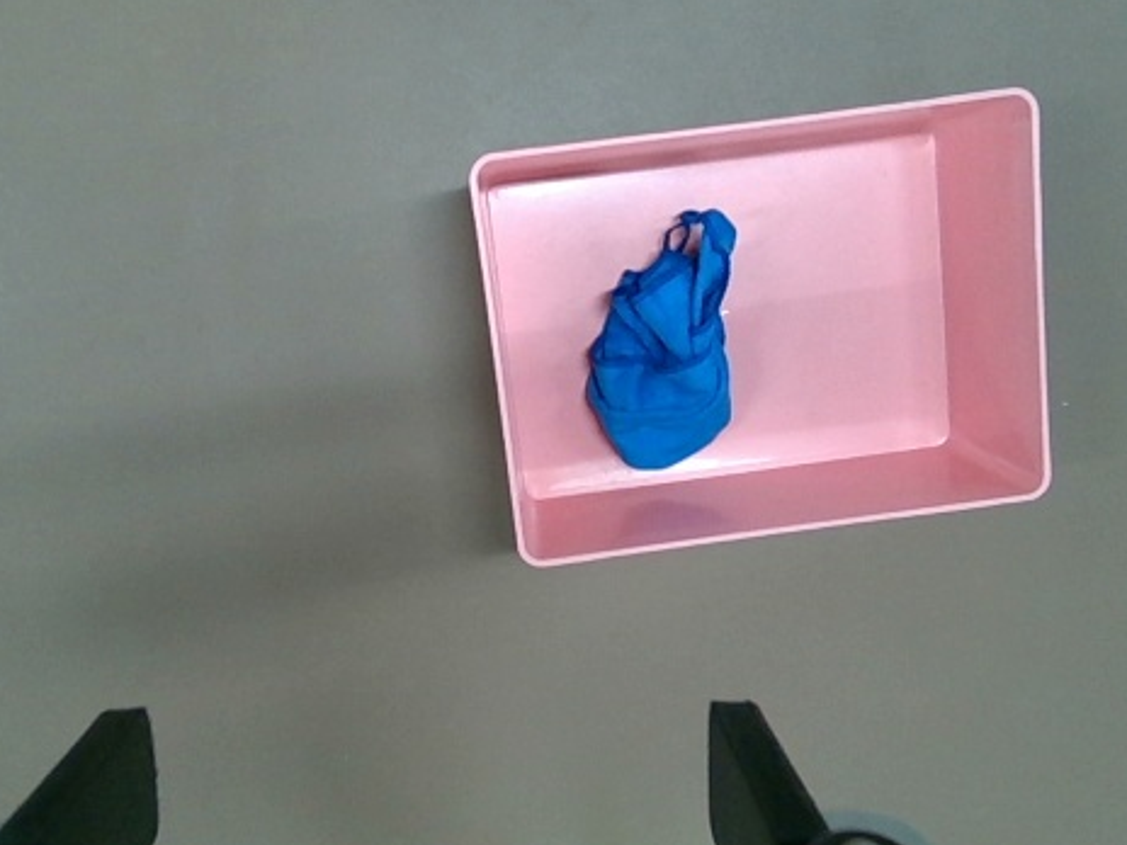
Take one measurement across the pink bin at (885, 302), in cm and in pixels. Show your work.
Real span ≈ 33.0 cm
Opposite edges: (497, 362), (1039, 295)
Apparent span = √((1039 - 497)² + (362 - 295)²) = 546 px
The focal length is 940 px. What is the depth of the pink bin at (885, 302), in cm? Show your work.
Distance = focal length · real span / apparent span = 940 · 33.0 / 546 = 56.8 cm
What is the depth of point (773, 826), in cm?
11.5
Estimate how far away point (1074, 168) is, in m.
0.617
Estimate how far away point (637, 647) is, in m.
0.668
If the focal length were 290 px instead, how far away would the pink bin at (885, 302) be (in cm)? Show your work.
Distance = focal length · real span / apparent span = 290 · 33.0 / 546 = 17.5 cm
